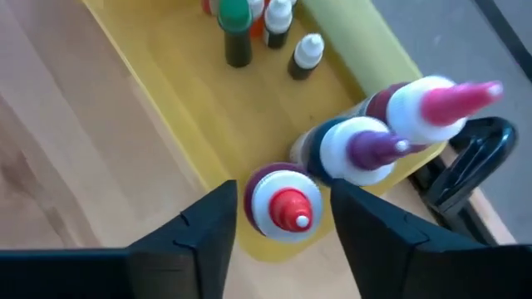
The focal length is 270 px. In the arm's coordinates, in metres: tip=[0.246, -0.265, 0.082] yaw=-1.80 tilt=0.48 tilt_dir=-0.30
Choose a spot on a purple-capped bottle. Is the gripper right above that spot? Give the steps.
Purple-capped bottle: pixel (350, 149)
Spot straight below the gripper: (290, 193)
Gap right in the picture ≈ 0.021 m
Gap up in the picture ≈ 0.017 m
Picture right, in the arm's axes = (cos(yaw), sin(yaw)) = (cos(-1.80), sin(-1.80)) = (-0.227, -0.974)
Picture up, in the arm's axes = (-sin(yaw), cos(yaw)) = (0.974, -0.227)
Move = gap right · picture right + gap up · picture up = 0.021 · (-0.227, -0.974) + 0.017 · (0.974, -0.227) = (0.012, -0.024) m
Target = tip + move = (0.246, -0.265) + (0.012, -0.024) = (0.258, -0.289) m
Length of the move = √(0.012² + (-0.024)²) = 0.027 m
Lined up (within 0.02 m)? 0.027 ≥ 0.02, so no
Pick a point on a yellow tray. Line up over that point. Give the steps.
Yellow tray: pixel (237, 112)
Spot straight below the gripper: (290, 193)
Gap right in the picture ≈ -0.027 m
Gap up in the picture ≈ 0.056 m
Picture right, in the arm's axes = (cos(yaw), sin(yaw)) = (cos(-1.80), sin(-1.80)) = (-0.227, -0.974)
Picture up, in the arm's axes = (-sin(yaw), cos(yaw)) = (0.974, -0.227)
Move = gap right · picture right + gap up · picture up = -0.027 · (-0.227, -0.974) + 0.056 · (0.974, -0.227) = (0.061, 0.014) m
Target = tip + move = (0.246, -0.265) + (0.061, 0.014) = (0.307, -0.251) m
Length of the move = √(0.061² + 0.014²) = 0.063 m
Lined up before the move (within 0.02 m)? 0.063 ≥ 0.02, so no
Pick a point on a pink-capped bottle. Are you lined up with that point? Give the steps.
Pink-capped bottle: pixel (426, 107)
Spot straight below the gripper: (290, 193)
Gap right in the picture ≈ 0.052 m
Gap up in the picture ≈ 0.034 m
Picture right, in the arm's axes = (cos(yaw), sin(yaw)) = (cos(-1.80), sin(-1.80)) = (-0.227, -0.974)
Picture up, in the arm's axes = (-sin(yaw), cos(yaw)) = (0.974, -0.227)
Move = gap right · picture right + gap up · picture up = 0.052 · (-0.227, -0.974) + 0.034 · (0.974, -0.227) = (0.021, -0.058) m
Target = tip + move = (0.246, -0.265) + (0.021, -0.058) = (0.267, -0.323) m
Length of the move = √(0.021² + (-0.058)²) = 0.062 m
Lined up (within 0.02 m)? 0.062 ≥ 0.02, so no
